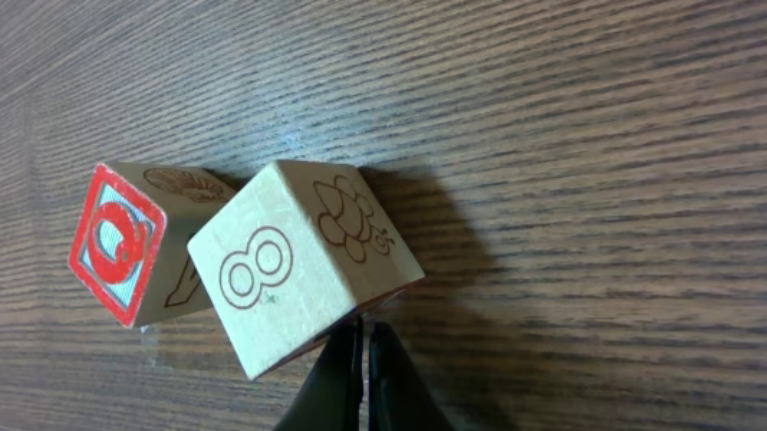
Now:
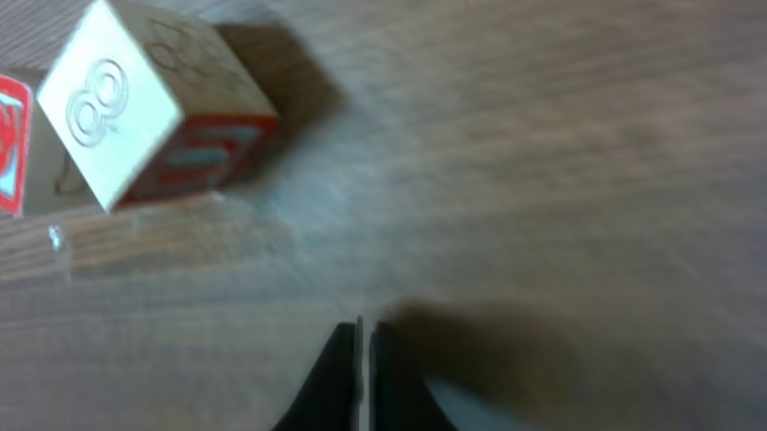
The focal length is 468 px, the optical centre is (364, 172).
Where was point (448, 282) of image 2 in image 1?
out of view
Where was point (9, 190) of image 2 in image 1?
[125, 300]
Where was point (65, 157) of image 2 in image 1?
[182, 264]
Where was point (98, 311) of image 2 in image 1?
[179, 401]
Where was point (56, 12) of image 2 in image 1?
[174, 103]
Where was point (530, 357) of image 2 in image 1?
out of view
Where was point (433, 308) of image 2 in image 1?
out of view
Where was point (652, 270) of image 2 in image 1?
out of view
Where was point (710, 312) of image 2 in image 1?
out of view
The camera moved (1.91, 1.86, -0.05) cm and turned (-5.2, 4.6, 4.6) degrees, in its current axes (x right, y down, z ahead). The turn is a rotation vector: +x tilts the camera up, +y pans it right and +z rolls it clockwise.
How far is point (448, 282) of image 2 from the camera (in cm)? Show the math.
Match in image 1: out of view, so can't triangulate
Depth by eye ~ 9.3 cm
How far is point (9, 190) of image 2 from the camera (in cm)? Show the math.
Match in image 1: (125, 300)
Lens distortion: small
With the camera's turn undone = (125, 300) rotated by (5.2, -4.6, -4.6) degrees = (92, 280)
Shift in y = 280 - 190 = 90 px
Pixels from centre = 280 - 172 = 108 px
Depth = (focal length * move down - pixels from centre * move ahead) / shift = (468 * 1.86 - 108 * (-0.05)) / 90 = (870.48 - (-5.4)) / 90 = 875.88 / 90 = 9.7 cm
